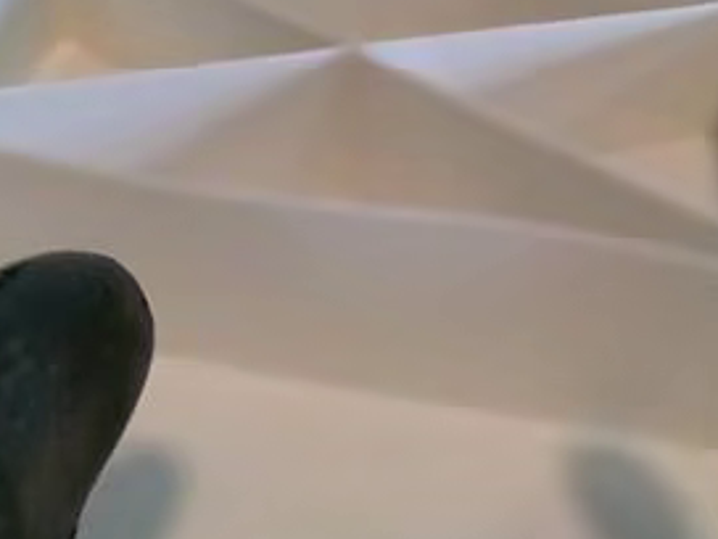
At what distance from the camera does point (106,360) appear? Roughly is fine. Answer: Somewhere near 93 mm.
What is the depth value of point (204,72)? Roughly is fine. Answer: Estimated at 187 mm.
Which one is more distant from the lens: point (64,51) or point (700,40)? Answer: Point (64,51) lies farther out.
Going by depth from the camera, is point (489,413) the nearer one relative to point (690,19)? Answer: yes
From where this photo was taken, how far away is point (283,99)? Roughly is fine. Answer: Estimated at 193 mm.
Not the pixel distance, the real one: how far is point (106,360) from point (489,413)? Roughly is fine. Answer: Just about 77 mm.
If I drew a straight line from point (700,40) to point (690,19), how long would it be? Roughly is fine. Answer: About 6 mm apart.
